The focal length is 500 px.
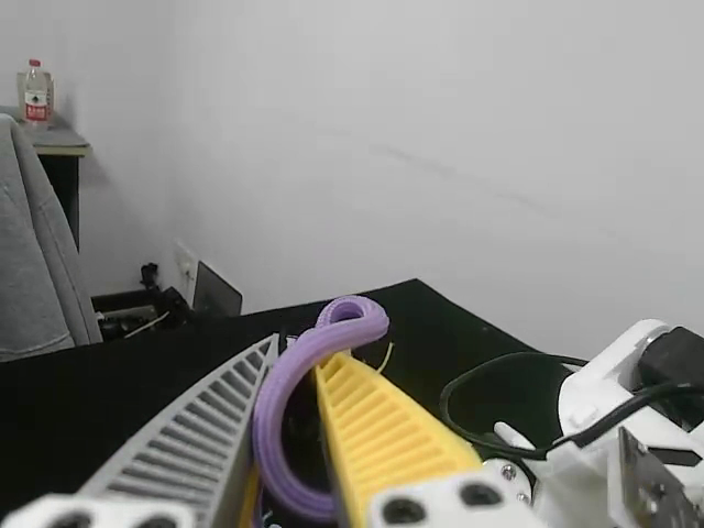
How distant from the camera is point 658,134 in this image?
0.664 m

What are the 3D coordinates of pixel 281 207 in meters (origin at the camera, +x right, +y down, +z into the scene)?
(-0.157, -0.140, 1.368)

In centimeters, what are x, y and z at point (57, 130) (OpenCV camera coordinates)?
(-104.1, -47.4, 185.4)

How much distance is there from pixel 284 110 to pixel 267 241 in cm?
37.1

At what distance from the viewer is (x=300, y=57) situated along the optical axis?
48.20 inches

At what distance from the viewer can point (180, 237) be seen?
1.876 m

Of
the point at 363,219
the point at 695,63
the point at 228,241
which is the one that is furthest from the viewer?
the point at 228,241

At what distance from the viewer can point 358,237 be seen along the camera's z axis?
1.149m

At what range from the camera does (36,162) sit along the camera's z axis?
72.8cm

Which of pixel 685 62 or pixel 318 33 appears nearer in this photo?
pixel 685 62

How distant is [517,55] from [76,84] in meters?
1.629

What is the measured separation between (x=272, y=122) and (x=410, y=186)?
1.711 ft

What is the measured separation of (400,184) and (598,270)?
1.387 ft

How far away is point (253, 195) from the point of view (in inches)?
57.68

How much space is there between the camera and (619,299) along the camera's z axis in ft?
2.384

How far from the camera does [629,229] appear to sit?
705 mm

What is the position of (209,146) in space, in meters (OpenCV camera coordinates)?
(-0.420, -0.363, 1.627)

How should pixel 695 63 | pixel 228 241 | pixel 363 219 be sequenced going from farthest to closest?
pixel 228 241
pixel 363 219
pixel 695 63

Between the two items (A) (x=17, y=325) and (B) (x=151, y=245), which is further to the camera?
(B) (x=151, y=245)

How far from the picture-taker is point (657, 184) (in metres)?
0.672

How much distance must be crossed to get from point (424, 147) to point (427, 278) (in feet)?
0.854

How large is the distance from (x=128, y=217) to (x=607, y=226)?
1788 millimetres

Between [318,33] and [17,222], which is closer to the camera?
[17,222]
